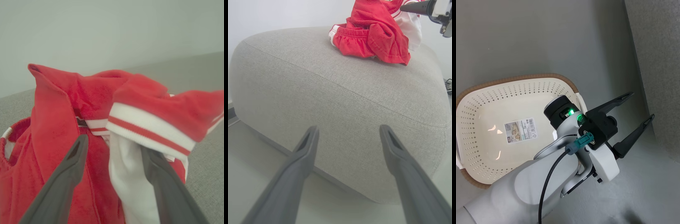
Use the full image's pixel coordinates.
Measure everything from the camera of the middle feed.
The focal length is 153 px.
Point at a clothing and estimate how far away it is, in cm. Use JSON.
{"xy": [376, 37], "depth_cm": 32.4}
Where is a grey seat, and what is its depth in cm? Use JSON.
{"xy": [339, 87], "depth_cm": 29.1}
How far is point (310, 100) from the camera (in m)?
0.302
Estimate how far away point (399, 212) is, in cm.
48.1
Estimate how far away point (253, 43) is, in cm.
33.5
